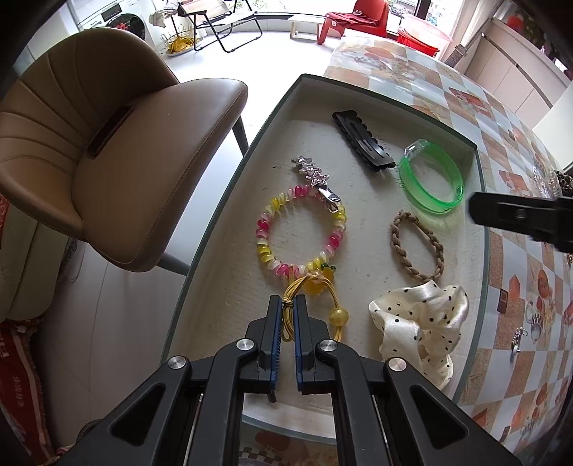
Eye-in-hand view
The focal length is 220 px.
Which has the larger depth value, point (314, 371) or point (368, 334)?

point (368, 334)

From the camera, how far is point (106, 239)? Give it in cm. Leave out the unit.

29.9

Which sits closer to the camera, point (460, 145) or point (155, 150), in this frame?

point (460, 145)

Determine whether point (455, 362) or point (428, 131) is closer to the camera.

point (455, 362)

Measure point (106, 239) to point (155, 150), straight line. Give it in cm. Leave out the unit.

19.3

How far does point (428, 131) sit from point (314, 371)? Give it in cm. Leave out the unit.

24.4

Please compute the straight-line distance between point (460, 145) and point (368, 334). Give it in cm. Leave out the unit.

22.0

